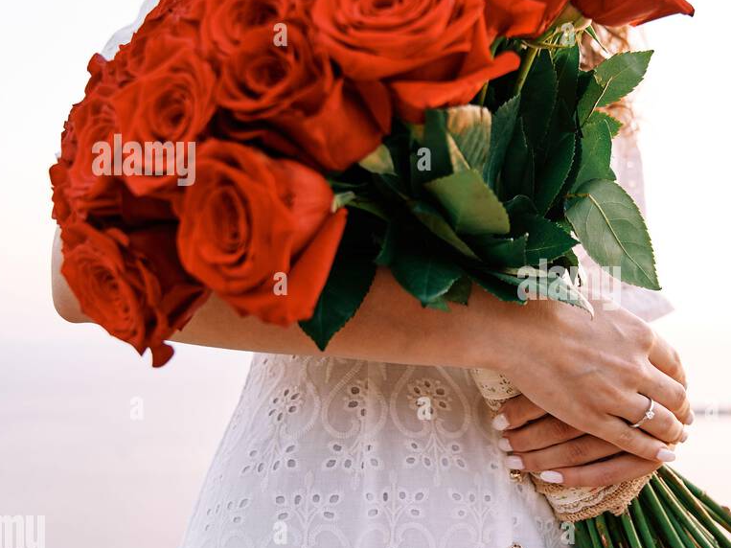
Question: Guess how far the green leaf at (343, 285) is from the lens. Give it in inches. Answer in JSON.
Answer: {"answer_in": 28.6}

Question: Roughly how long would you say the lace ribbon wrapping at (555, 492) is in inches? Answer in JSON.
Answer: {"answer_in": 5.2}

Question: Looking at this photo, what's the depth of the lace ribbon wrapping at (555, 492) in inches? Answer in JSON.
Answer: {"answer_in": 35.4}

